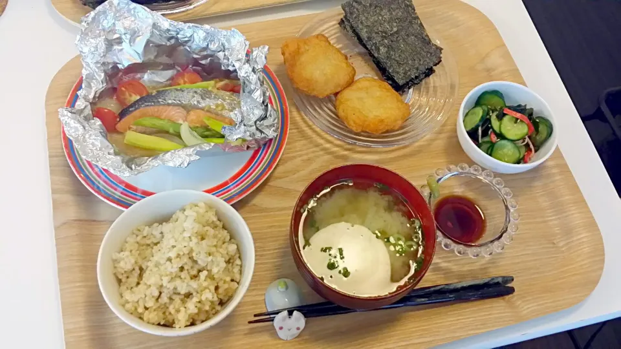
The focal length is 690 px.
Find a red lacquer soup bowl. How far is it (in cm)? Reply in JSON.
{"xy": [367, 178], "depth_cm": 56.4}
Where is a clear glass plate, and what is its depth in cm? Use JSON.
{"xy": [417, 97], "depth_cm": 67.1}
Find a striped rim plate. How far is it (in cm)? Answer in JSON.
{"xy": [222, 190], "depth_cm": 58.8}
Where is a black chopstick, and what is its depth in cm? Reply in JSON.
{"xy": [416, 300], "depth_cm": 55.4}
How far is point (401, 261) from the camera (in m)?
0.545
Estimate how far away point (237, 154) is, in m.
0.607
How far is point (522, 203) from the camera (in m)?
0.618
